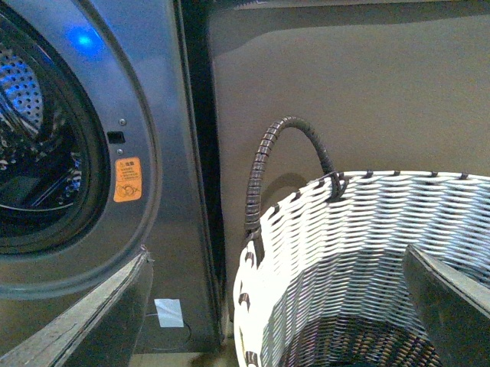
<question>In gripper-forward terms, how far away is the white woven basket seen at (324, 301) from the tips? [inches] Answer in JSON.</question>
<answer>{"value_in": 9.2}</answer>
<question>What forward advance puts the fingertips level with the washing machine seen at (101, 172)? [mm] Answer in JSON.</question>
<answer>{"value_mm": 273}</answer>
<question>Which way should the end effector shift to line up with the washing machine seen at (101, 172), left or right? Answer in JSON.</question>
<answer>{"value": "left"}</answer>
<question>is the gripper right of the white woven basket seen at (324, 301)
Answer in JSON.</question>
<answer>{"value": false}</answer>
